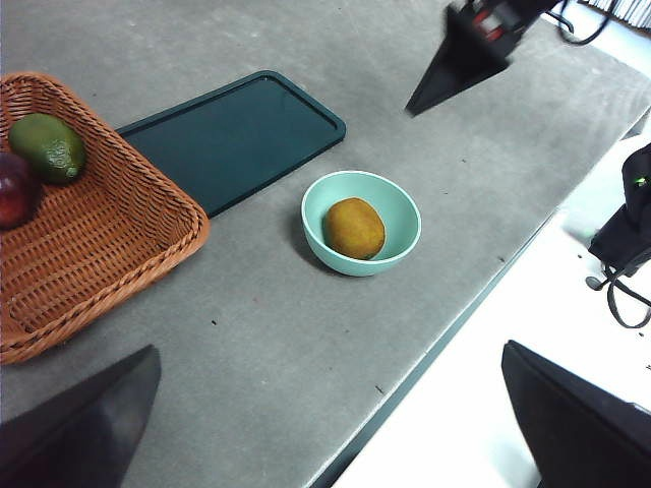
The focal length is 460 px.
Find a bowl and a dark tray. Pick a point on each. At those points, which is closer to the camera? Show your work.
Bowl: at (400, 221), depth ~ 48.8 cm
Dark tray: at (229, 137), depth ~ 56.1 cm
Comparison: 48.8 < 56.1
Closer to the camera: bowl
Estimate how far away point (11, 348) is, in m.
0.314
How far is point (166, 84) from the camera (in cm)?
60.6
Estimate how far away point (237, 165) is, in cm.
53.5
